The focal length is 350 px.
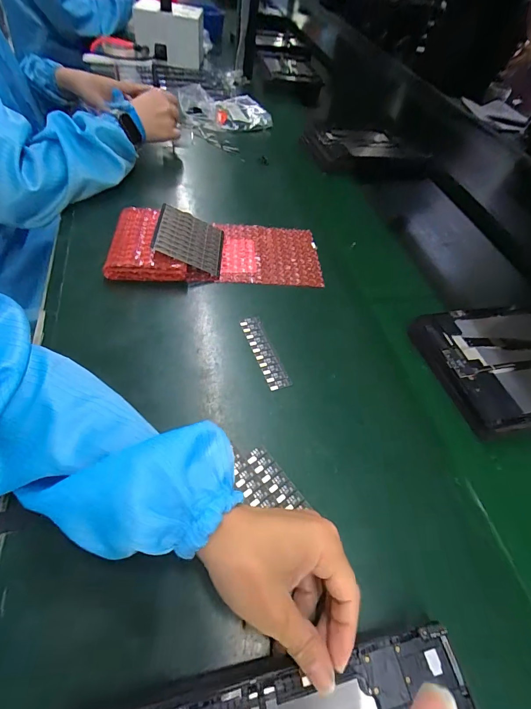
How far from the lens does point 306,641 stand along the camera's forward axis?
204mm

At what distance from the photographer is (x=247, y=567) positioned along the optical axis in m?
0.200

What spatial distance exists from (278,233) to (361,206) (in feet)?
1.228

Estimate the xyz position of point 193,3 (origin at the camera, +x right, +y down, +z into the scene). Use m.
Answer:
(-0.186, -0.907, 0.904)

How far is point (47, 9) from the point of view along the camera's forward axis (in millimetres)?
893

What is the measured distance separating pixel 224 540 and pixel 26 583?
0.159 m

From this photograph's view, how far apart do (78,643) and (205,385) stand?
0.683 ft

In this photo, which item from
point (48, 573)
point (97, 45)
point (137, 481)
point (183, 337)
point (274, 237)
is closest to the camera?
point (137, 481)

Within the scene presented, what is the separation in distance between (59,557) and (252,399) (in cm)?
19.6

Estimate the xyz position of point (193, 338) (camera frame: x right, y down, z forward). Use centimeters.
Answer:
(-7.8, -1.7, 38.0)

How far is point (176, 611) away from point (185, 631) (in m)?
0.014

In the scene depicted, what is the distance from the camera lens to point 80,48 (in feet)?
2.940

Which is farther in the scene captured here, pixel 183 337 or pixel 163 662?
pixel 183 337

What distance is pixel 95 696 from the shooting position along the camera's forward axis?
213mm

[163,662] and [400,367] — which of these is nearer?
[163,662]

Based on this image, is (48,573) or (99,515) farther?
(48,573)

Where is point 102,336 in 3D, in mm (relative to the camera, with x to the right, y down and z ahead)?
(-177, -20, 379)

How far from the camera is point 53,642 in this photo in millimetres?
228

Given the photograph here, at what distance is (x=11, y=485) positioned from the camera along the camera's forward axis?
24.8 cm

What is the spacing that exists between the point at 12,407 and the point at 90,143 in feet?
1.376

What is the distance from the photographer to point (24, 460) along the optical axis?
24.4 cm

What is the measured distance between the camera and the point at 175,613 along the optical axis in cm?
25.1

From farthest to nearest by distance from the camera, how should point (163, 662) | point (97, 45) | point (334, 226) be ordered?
point (97, 45) → point (334, 226) → point (163, 662)
